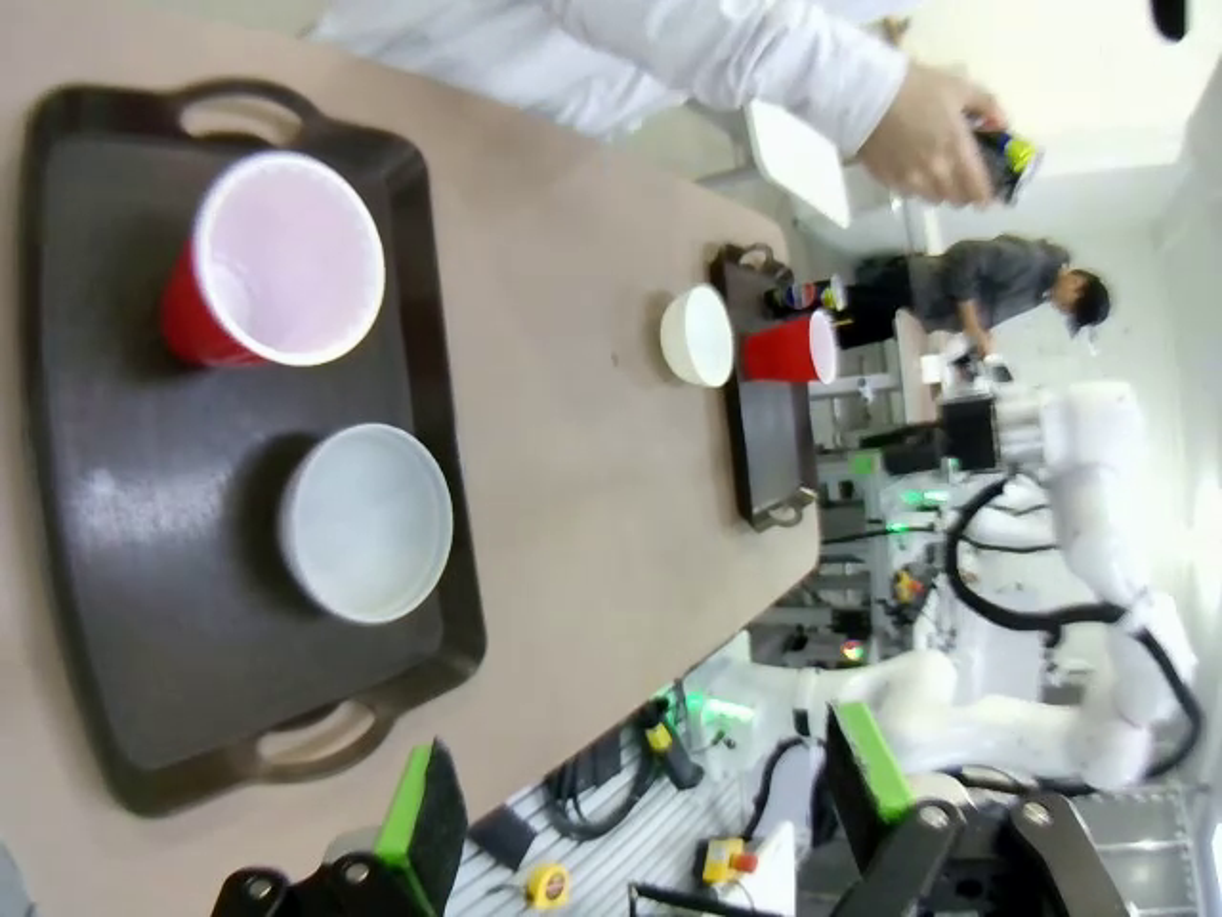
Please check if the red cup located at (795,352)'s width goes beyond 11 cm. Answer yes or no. no
